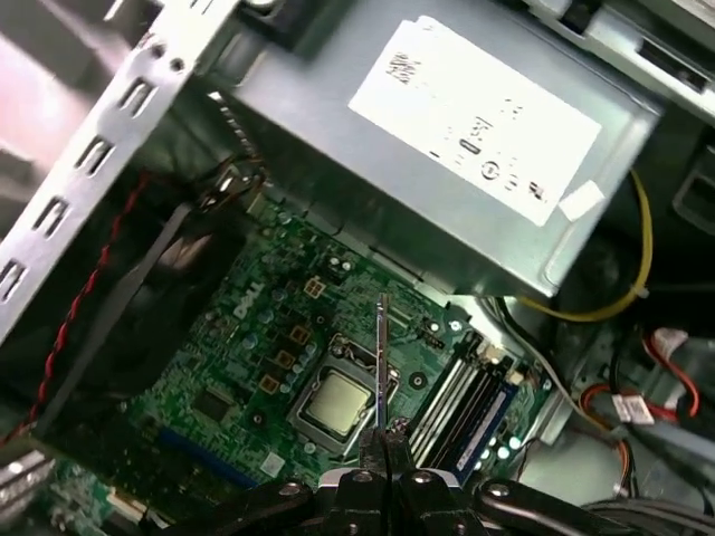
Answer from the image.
### Measure how far the surface at 321,449 and the surface at 660,161 are from each other.
roughly 0.243 meters

### Measure how far the surface at 649,233 and the surface at 96,164 are from each other.
roughly 0.246 meters

### Measure how far the surface at 390,116 and the surface at 499,336 are from each other.
roughly 0.197 meters

### As seen in the photo, which lies farther from the camera: the surface at 660,161 or the surface at 649,233?
My answer is the surface at 649,233.

### Between the surface at 390,116 and the surface at 321,449, which is at greater depth?
It's the surface at 321,449.

### please estimate depth for the surface at 651,274
About 0.303 meters.

